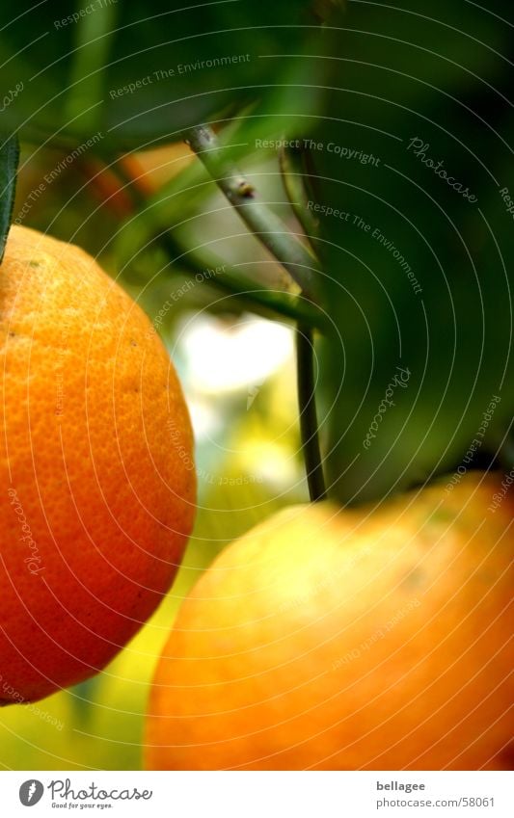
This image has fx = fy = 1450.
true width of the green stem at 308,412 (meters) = 0.003
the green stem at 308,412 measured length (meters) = 0.031
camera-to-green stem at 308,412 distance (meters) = 0.252
